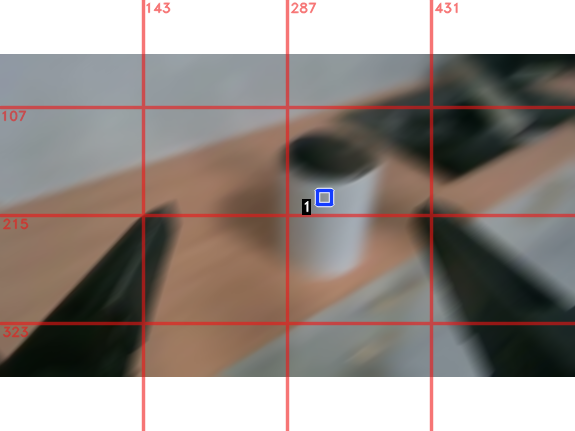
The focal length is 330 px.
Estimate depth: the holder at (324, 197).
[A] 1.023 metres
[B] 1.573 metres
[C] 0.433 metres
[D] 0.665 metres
[C] 0.433 metres
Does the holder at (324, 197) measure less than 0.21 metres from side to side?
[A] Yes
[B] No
[A] Yes
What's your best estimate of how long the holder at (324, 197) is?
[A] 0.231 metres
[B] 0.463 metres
[A] 0.231 metres
